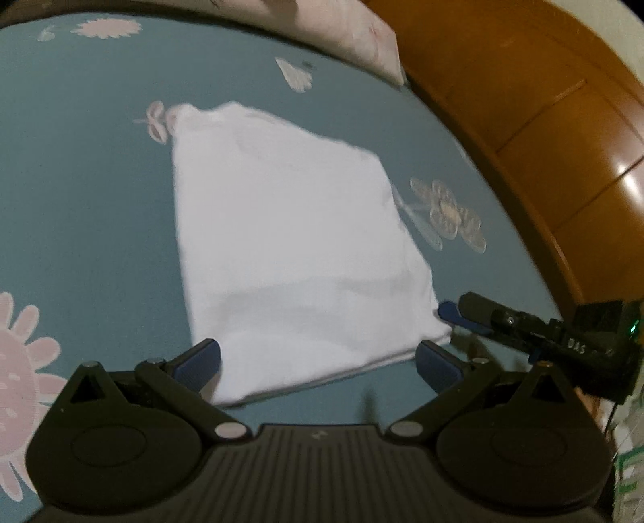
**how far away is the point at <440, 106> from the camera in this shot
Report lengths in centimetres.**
~75.7 cm

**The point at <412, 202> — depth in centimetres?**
~39.7 cm

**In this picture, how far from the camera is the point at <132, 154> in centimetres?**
~21.5 cm

